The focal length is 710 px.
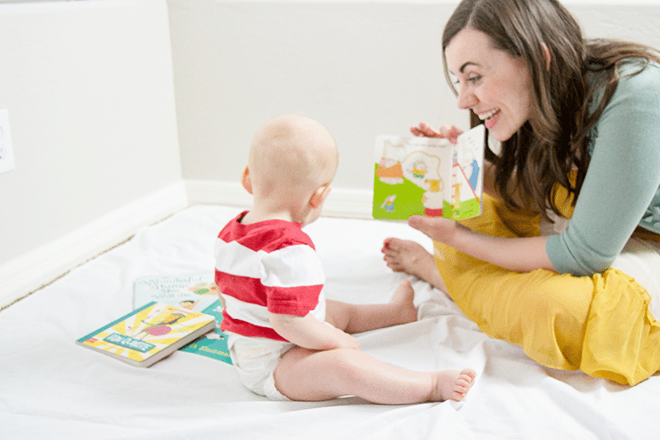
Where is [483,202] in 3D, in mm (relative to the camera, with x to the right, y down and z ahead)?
(323, -37, 1472)

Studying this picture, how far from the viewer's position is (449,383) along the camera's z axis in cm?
111

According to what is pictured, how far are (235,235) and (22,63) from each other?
80 centimetres

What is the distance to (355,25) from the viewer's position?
2.02m

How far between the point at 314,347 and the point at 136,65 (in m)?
1.23

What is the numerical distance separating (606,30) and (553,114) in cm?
79

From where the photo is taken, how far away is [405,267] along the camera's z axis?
1591 millimetres

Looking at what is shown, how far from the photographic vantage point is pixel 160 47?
215 cm

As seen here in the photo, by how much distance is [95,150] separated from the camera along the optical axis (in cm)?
189

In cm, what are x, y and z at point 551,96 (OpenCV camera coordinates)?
(38, -21, 118)

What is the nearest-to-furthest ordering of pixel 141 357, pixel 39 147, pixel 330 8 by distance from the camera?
pixel 141 357
pixel 39 147
pixel 330 8

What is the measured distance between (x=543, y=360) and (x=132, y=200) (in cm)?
132

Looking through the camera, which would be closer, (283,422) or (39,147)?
(283,422)

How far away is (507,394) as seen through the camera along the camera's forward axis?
3.65 ft

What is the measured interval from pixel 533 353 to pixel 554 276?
0.44 feet

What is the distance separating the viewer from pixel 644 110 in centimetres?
110

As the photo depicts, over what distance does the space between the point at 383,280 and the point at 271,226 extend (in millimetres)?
525

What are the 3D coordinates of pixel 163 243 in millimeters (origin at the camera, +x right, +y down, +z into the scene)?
(-414, 57, 1820)

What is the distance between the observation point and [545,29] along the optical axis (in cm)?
116

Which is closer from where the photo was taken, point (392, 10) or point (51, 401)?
point (51, 401)

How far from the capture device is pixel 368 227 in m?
1.92

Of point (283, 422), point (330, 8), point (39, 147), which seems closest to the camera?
point (283, 422)
